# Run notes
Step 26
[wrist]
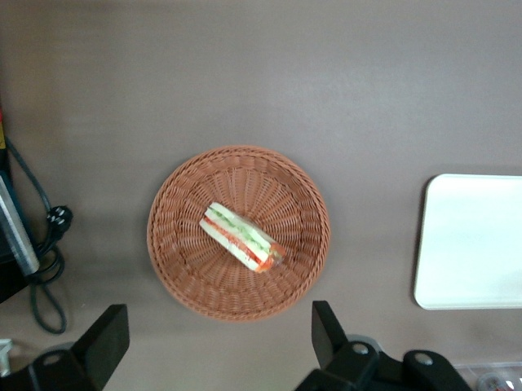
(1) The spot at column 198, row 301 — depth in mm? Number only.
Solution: 523
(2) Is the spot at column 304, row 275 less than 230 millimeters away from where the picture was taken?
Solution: Nope
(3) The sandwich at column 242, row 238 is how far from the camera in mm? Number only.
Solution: 462
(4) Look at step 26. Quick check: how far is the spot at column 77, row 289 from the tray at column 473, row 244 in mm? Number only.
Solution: 740
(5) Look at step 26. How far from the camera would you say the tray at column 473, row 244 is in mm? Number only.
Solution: 610
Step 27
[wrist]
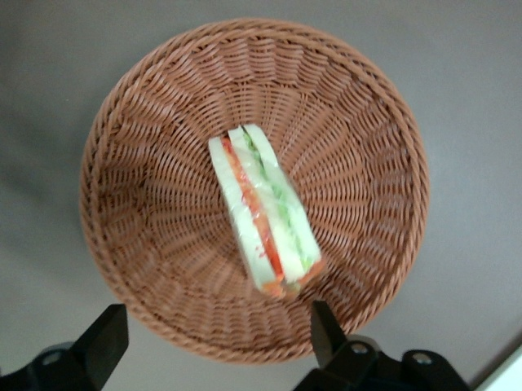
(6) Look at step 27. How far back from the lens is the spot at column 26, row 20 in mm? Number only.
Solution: 281
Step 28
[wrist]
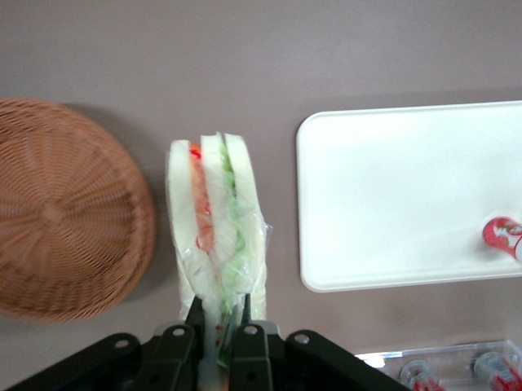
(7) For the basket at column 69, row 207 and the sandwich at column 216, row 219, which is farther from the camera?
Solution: basket
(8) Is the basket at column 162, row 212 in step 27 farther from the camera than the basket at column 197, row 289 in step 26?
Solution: Nope
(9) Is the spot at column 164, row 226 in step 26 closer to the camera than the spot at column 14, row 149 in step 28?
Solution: Nope
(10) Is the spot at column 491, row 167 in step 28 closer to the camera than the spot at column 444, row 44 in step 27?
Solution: Nope
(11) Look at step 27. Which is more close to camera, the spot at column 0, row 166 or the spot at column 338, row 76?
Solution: spot at column 338, row 76
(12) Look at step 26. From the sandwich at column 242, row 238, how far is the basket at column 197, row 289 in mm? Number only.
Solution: 148
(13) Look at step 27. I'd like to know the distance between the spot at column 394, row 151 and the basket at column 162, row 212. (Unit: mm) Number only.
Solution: 218
